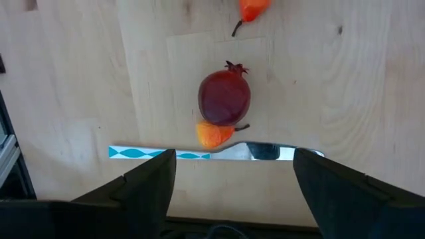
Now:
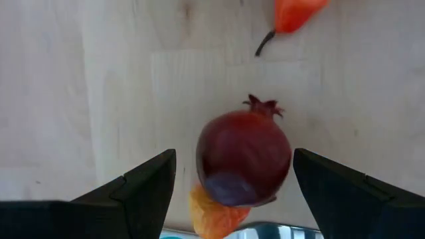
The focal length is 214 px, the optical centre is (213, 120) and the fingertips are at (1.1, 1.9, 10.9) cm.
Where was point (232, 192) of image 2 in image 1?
[218, 116]
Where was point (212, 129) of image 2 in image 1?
[207, 81]
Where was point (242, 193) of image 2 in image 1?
[223, 115]
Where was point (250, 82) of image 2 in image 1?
[229, 52]
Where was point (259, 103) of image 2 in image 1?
[233, 65]
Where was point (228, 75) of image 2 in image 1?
[216, 48]
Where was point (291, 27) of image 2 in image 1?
[250, 18]
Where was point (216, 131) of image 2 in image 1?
[207, 81]
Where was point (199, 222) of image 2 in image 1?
[202, 136]
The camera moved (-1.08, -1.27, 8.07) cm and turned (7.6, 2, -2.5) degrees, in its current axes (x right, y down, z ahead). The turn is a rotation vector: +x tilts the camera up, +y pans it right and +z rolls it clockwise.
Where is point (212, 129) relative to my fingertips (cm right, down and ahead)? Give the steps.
Same point in image 1: (207, 81)
Lens distortion: small
Corrected for the turn = (207, 81) rotated by (-7.6, -2, 2.5) degrees = (201, 109)
Parallax in y = 109 - 129 = -20 px
Pixels from centre = 109 - 120 = -11 px
Depth = (focal length * move down - pixels from centre * move ahead) / parallax = (214 * (-1.27) - (-11) * 8.07) / (-20) = (-271.78 - (-88.77)) / (-20) = -183.01 / (-20) = 9.2 cm
Right of the camera = (x - centre x) * depth / focal length = (212 - 213) * 9.2 / 214 = 0.0 cm
Down from the camera = (y - centre y) * depth / focal length = (129 - 120) * 9.2 / 214 = 0.4 cm
From the fingertips = (right, down, depth) - fingertips = (0.0, 0.4, 9.2) - (1.1, 1.9, 10.9) = (-1.1, -1.5, -1.7) cm
Is that point where the fingertips would close? no
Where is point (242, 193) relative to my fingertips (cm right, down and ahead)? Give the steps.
Same point in image 1: (223, 115)
Lens distortion: small
Corrected for the turn = (223, 115) rotated by (-7.6, -2, 2.5) degrees = (215, 144)
Parallax in y = 144 - 193 = -49 px
Pixels from centre = 144 - 120 = 24 px
Depth = (focal length * move down - pixels from centre * move ahead) / parallax = (214 * (-1.27) - 24 * 8.07) / (-49) = (-271.78 - 193.68) / (-49) = -465.46 / (-49) = 9.5 cm
Right of the camera = (x - centre x) * depth / focal length = (242 - 213) * 9.5 / 214 = 1.3 cm
Down from the camera = (y - centre y) * depth / focal length = (193 - 120) * 9.5 / 214 = 3.2 cm
From the fingertips = (right, down, depth) - fingertips = (1.3, 3.2, 9.5) - (1.1, 1.9, 10.9) = (0.2, 1.3, -1.4) cm
Is that point where the fingertips would close? yes
